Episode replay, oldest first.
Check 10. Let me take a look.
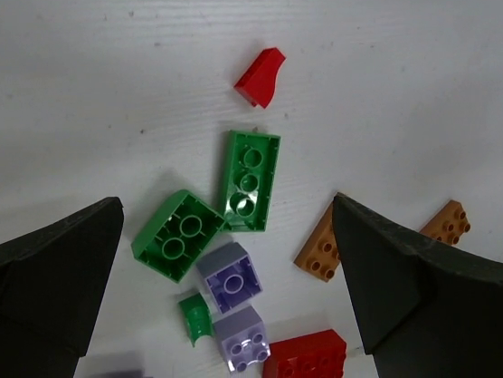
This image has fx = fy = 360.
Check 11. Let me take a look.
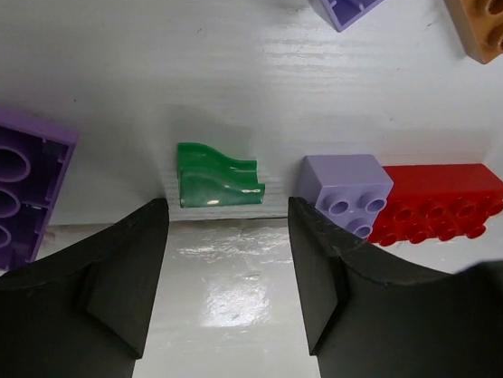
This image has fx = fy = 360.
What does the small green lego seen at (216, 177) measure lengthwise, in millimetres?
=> ~31 millimetres
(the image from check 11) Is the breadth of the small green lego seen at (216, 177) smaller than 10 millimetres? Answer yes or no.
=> no
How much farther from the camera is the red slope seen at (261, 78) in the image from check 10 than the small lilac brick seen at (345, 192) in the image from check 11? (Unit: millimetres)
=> 68 millimetres
